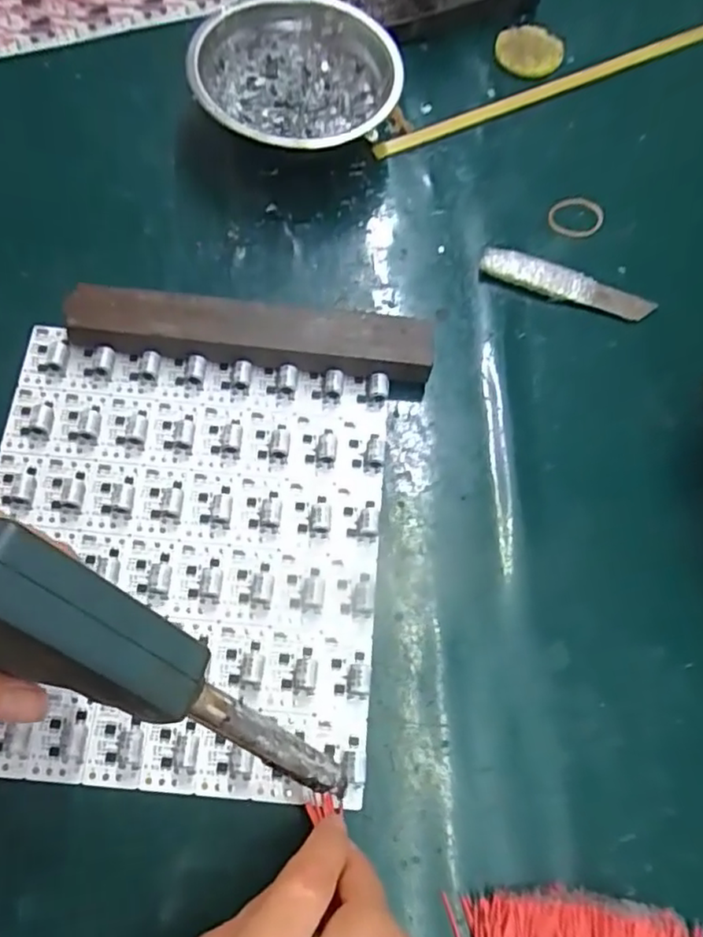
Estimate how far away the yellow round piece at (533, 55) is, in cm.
43.5
